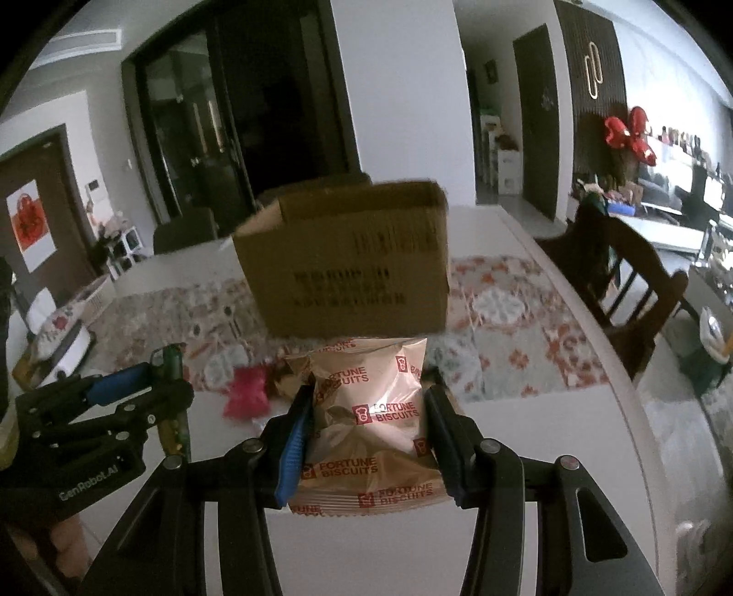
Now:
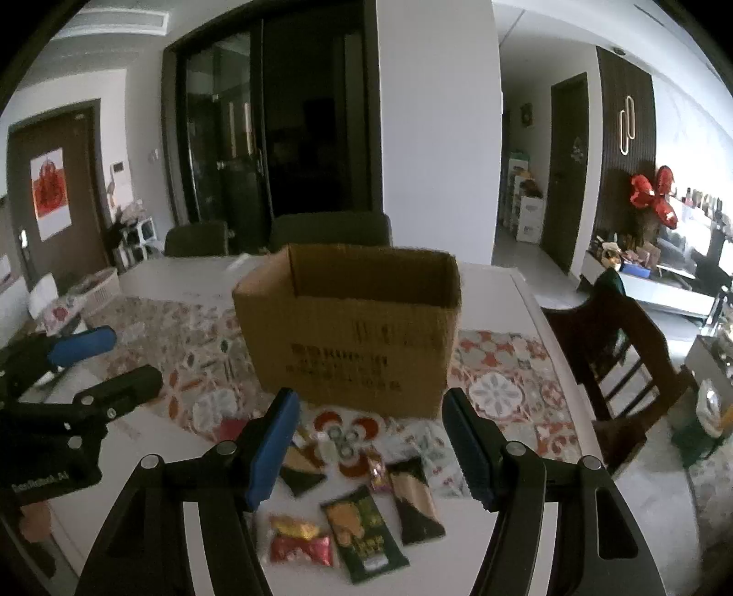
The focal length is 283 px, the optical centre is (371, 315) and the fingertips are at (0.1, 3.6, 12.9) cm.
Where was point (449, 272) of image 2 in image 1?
[432, 191]
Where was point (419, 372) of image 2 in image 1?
[421, 277]
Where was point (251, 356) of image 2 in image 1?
[257, 305]
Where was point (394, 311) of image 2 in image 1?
[386, 216]
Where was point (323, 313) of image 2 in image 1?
[321, 233]
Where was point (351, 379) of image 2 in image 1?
[357, 300]
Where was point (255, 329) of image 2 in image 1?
[258, 268]
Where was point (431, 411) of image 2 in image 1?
[439, 321]
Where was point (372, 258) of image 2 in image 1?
[357, 193]
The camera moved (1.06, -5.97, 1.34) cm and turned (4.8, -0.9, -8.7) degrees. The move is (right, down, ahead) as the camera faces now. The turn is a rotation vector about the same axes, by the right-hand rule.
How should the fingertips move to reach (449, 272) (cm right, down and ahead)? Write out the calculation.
In image 1: (432, 191)
Lens distortion: too large to triangulate
Depth by eye ~ 33.4 cm
Right of the camera ~ 9.5 cm
Down from the camera ~ -5.3 cm
From the fingertips = (right, down, depth) - fingertips = (9.5, -5.3, 33.4) - (0.1, 3.6, 12.9) = (9.4, -8.9, 20.5) cm
If I closed now, would that point be between the fingertips? no
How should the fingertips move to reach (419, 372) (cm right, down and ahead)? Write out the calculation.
In image 1: (421, 277)
Lens distortion: small
Corrected for the turn = (421, 277) rotated by (-4.8, 0.9, 8.7) degrees = (429, 309)
Disparity in y = 309 - 372 = -63 px
Pixels from centre = 309 - 315 = -6 px
Depth = (focal length * move down - pixels from centre * move ahead) / disparity = (283 * (-5.97) - (-6) * 1.34) / (-63) = (-1689.51 - (-8.04)) / (-63) = -1681.47 / (-63) = 26.7 cm
Right of the camera ~ 4.7 cm
Down from the camera ~ 5.4 cm
From the fingertips = (right, down, depth) - fingertips = (4.7, 5.4, 26.7) - (0.1, 3.6, 12.9) = (4.6, 1.8, 13.8) cm
If I closed now, would that point be between the fingertips? no
